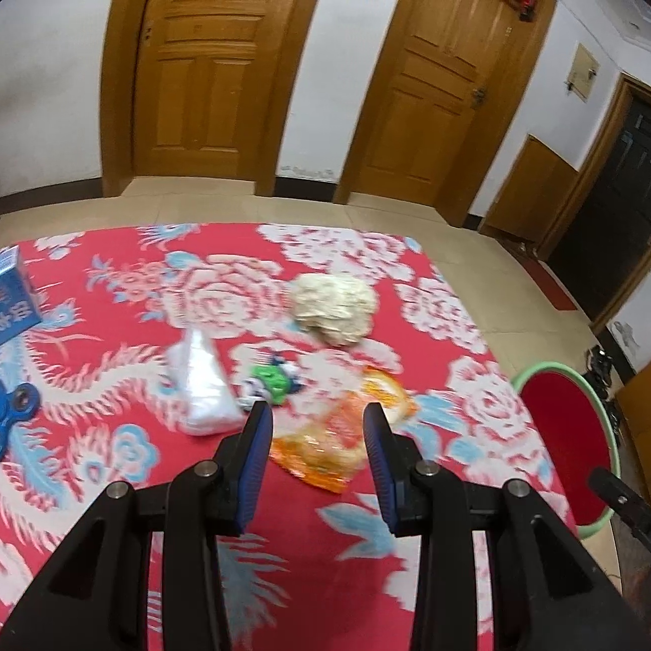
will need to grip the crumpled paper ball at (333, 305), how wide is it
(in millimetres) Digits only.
66
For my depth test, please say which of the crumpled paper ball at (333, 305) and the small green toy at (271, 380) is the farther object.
crumpled paper ball
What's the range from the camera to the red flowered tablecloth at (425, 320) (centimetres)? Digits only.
29.8
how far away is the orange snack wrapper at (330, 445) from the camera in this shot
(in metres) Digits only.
0.171
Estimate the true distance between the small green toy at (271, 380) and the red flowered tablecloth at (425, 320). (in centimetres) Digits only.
17.8
